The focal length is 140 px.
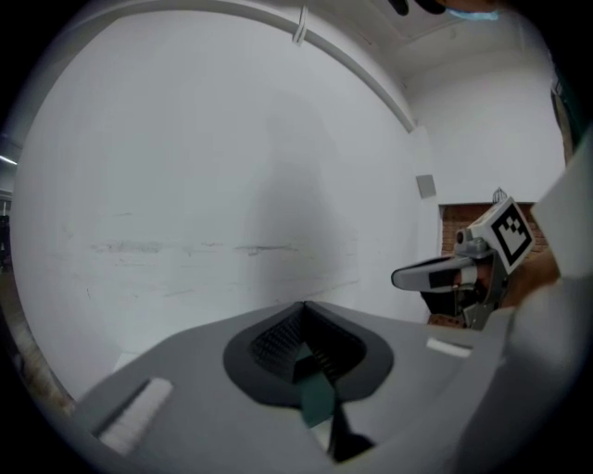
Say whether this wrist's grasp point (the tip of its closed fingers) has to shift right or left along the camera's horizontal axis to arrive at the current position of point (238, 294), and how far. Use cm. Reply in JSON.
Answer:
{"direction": "left", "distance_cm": 14.8}

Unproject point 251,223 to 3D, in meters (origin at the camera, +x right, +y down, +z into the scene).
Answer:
(-0.107, -0.029, 0.309)

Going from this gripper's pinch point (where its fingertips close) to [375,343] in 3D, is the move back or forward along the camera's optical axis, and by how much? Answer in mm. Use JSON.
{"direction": "back", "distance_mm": 62}

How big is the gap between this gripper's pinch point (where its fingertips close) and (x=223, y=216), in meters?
0.255

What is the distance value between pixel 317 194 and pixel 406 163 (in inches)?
38.04

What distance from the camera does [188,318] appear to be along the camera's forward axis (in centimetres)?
23.8

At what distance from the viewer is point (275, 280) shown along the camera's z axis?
1.139 feet

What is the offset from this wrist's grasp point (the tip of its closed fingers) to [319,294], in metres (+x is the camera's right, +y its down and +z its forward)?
(0.059, 0.135, 0.316)

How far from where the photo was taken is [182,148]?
8.51 inches

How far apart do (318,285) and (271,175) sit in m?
0.345

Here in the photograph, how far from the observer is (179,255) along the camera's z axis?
23.2 cm

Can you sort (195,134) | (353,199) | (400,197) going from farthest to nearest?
(400,197), (353,199), (195,134)

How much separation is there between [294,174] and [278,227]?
150mm

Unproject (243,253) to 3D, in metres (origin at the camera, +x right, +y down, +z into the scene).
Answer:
(-0.125, 0.038, 0.303)

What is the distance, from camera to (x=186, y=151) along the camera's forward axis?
22.2 cm

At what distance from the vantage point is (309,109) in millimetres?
369

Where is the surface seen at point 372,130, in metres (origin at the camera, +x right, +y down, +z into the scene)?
(0.388, -0.549, 0.574)

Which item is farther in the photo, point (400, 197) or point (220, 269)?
point (400, 197)

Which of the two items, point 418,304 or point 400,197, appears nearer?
point 400,197

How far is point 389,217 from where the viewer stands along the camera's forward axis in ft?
2.148

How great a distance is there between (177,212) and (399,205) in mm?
1004

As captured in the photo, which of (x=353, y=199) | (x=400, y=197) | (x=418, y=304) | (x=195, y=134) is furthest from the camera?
(x=418, y=304)

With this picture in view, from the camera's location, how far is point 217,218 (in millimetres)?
270

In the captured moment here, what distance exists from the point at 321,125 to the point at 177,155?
1.413 feet

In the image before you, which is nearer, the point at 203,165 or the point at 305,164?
the point at 203,165

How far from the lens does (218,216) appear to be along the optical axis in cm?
27.1

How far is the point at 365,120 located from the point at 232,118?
0.641 meters
